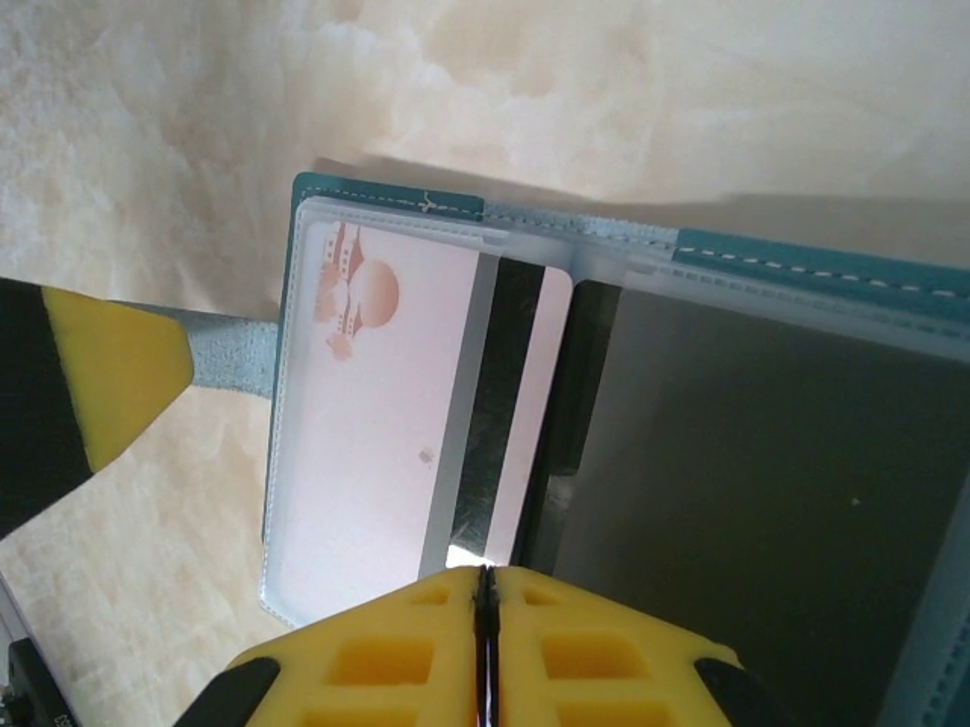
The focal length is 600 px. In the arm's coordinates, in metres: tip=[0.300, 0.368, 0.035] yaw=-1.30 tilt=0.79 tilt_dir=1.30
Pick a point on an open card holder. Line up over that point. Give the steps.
Open card holder: at (788, 265)
Where the gripper would land: (569, 552)
Offset right in the picture ≈ 0.038 m
Offset up in the picture ≈ 0.050 m
Picture right, in the arm's axes = (cos(yaw), sin(yaw)) = (cos(-1.30), sin(-1.30)) = (0.267, -0.964)
Picture up, in the arm's axes = (-sin(yaw), cos(yaw)) = (0.964, 0.267)
Move = offset right · picture right + offset up · picture up = 0.038 · (0.267, -0.964) + 0.050 · (0.964, 0.267) = (0.058, -0.023) m
Target = tip + move = (0.300, 0.368) + (0.058, -0.023) = (0.358, 0.345) m
Distance to move = √(0.058² + (-0.023)²) = 0.062 m
Lined up before moving (within 0.02 m)? 0.062 ≥ 0.02, so no
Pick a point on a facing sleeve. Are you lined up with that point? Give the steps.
Facing sleeve: at (758, 500)
Where the gripper would land: (569, 552)
Offset right in the picture ≈ 0.037 m
Offset up in the picture ≈ 0.020 m
Picture right, in the arm's axes = (cos(yaw), sin(yaw)) = (cos(-1.30), sin(-1.30)) = (0.267, -0.964)
Picture up, in the arm's axes = (-sin(yaw), cos(yaw)) = (0.964, 0.267)
Move = offset right · picture right + offset up · picture up = 0.037 · (0.267, -0.964) + 0.020 · (0.964, 0.267) = (0.029, -0.030) m
Target = tip + move = (0.300, 0.368) + (0.029, -0.030) = (0.329, 0.338) m
Distance to move = √(0.029² + (-0.030)²) = 0.042 m
Lined up (within 0.02 m)? 0.042 ≥ 0.02, so no
